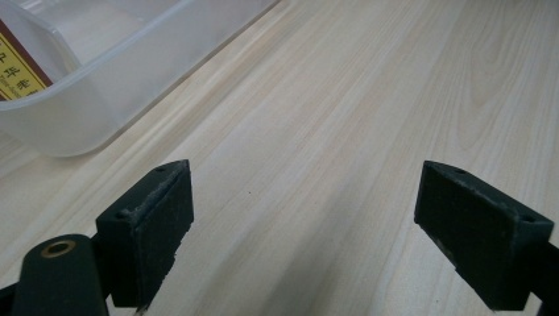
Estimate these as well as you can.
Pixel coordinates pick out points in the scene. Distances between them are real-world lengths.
The vector from the spot at pixel (263, 279) to the spot at pixel (141, 57) has a length of 11.5 cm.
Relative to the camera, the spot at pixel (21, 138) sits at a depth of 11.9 cm.
As the crow flies, the spot at pixel (21, 138) to the spot at pixel (480, 84) is 26.9 cm.
From the camera's viewpoint, the farther of the spot at pixel (480, 84) and the spot at pixel (263, 279) is the spot at pixel (480, 84).
Looking through the camera, the spot at pixel (141, 57) is about 13.1 cm away.
Looking at the spot at pixel (195, 77) and the spot at pixel (510, 208), the one further back is the spot at pixel (195, 77).
